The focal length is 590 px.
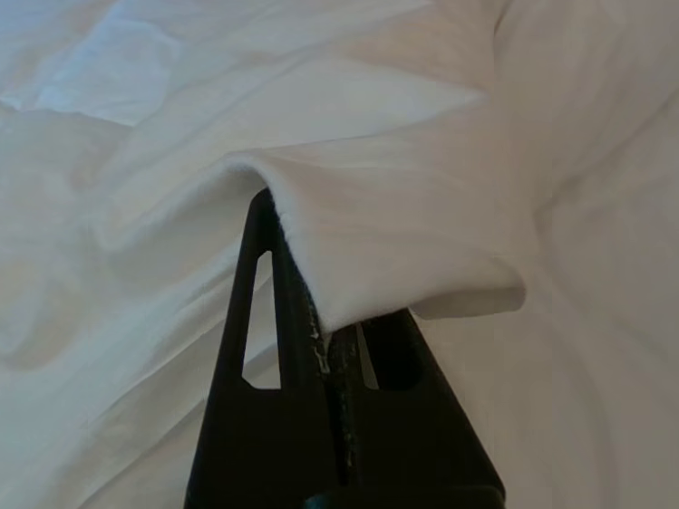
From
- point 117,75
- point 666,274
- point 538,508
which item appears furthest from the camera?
point 117,75

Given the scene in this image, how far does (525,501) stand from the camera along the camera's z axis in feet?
1.329

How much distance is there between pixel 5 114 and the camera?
0.648 m

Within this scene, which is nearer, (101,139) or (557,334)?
(557,334)

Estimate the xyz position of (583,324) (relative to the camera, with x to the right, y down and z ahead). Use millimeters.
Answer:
(184, 53, 475)

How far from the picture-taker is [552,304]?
19.23 inches

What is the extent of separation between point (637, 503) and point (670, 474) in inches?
1.20

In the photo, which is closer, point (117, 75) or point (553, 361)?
point (553, 361)

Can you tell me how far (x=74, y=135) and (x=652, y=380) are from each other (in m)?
0.575

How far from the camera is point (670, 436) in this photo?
422 millimetres

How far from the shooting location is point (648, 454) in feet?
1.368

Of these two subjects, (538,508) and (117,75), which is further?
(117,75)

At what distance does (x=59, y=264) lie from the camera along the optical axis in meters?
0.496

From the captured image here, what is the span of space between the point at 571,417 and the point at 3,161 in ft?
1.936

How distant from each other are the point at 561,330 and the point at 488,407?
88 mm

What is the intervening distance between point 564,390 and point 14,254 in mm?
477

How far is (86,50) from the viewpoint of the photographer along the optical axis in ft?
2.323

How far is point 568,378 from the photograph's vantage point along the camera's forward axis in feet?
1.472

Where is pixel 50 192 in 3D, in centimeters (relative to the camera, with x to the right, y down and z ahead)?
(-28.9, -6.2, 54.9)

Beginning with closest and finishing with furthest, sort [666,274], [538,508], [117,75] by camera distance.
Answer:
1. [538,508]
2. [666,274]
3. [117,75]

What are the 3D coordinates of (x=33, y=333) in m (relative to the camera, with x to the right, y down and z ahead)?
(-0.259, 0.068, 0.466)

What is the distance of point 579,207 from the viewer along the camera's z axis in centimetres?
55.4

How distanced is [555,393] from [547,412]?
0.016 metres
